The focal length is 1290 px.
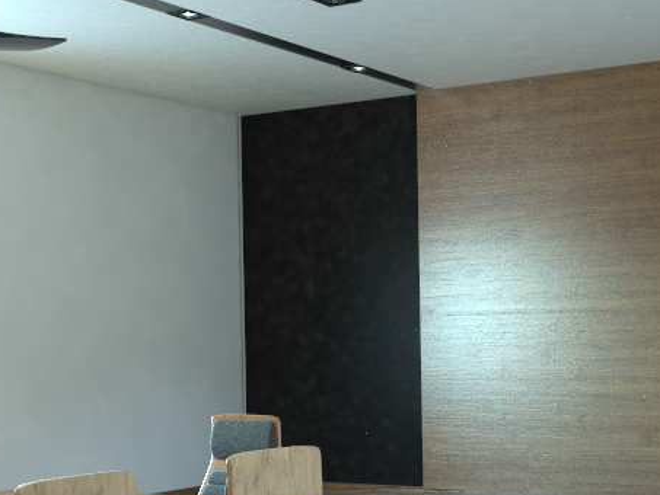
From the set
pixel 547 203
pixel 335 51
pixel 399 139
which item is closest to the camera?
pixel 335 51

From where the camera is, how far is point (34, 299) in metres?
10.8

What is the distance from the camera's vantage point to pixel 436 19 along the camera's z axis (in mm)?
9253

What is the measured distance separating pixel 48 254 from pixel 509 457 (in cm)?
427

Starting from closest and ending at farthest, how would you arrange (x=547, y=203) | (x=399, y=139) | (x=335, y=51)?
(x=335, y=51), (x=547, y=203), (x=399, y=139)

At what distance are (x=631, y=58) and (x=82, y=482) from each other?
8113 millimetres

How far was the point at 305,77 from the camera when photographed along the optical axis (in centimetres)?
1127

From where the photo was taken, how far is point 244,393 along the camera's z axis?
12.9m

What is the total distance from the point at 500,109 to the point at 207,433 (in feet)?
13.6

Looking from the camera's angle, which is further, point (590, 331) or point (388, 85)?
point (388, 85)

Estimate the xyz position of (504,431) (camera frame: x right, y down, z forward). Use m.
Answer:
(1.53, 1.61, 11.17)

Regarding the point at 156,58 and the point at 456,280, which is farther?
the point at 456,280

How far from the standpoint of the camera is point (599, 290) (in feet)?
35.2

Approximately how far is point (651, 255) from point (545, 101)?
167 centimetres

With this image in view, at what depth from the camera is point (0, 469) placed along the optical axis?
10394 mm

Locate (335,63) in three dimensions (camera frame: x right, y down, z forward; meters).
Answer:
(0.06, -1.49, 10.71)

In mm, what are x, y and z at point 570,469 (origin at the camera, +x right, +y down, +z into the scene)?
(2049, 1892, 10793)

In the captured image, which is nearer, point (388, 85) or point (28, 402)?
point (28, 402)

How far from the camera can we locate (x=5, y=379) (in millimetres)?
10496

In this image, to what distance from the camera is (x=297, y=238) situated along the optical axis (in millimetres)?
12668

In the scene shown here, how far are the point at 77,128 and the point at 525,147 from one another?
3828mm

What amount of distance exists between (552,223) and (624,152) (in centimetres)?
86

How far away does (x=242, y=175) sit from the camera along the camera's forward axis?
13.1 m
